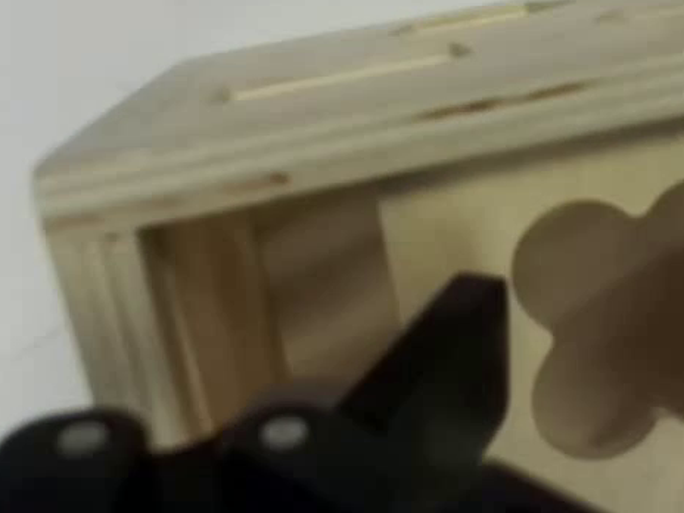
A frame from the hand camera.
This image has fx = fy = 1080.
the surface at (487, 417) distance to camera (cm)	14
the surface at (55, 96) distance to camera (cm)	27
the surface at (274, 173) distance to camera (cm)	13
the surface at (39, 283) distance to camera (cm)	28
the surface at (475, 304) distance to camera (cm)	14
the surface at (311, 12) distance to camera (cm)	27
